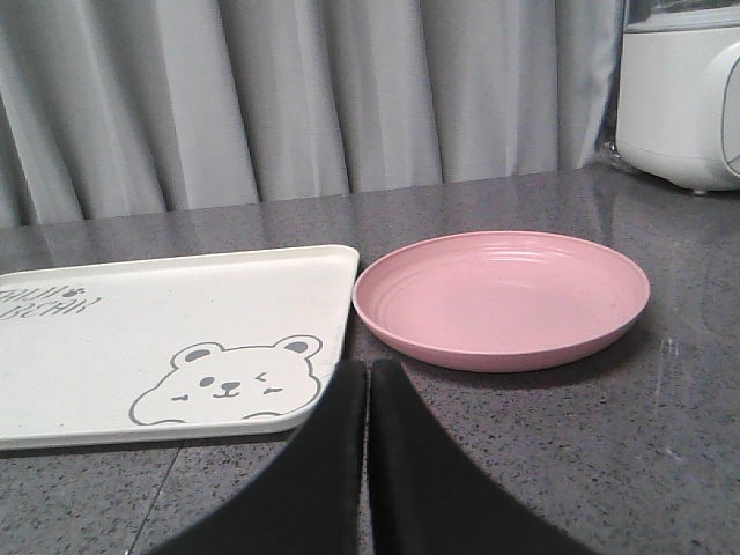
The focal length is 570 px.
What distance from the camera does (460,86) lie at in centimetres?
75.8

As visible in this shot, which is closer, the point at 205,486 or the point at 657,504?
the point at 657,504

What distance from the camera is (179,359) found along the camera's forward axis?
15.73 inches

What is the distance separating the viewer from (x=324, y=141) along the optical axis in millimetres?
766

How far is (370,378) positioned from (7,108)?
83.0 centimetres

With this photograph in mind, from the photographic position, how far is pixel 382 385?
4.02 inches

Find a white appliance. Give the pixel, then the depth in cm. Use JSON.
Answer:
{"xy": [682, 94], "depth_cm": 57.3}

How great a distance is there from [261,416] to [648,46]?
21.81 inches

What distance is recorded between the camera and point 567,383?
32.8 cm

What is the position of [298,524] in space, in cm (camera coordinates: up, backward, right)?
(-2.9, -6.3, -0.8)

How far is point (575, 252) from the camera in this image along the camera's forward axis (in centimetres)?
44.8

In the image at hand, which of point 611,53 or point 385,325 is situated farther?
point 611,53

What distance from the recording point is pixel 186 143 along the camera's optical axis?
2.529ft

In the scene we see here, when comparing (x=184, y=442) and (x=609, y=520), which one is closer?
(x=609, y=520)

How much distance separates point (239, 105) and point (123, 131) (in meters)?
0.158

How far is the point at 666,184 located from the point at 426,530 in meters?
0.694

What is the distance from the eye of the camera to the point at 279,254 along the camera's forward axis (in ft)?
1.825

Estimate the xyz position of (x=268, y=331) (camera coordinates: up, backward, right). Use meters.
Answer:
(-0.052, -0.422, -0.075)
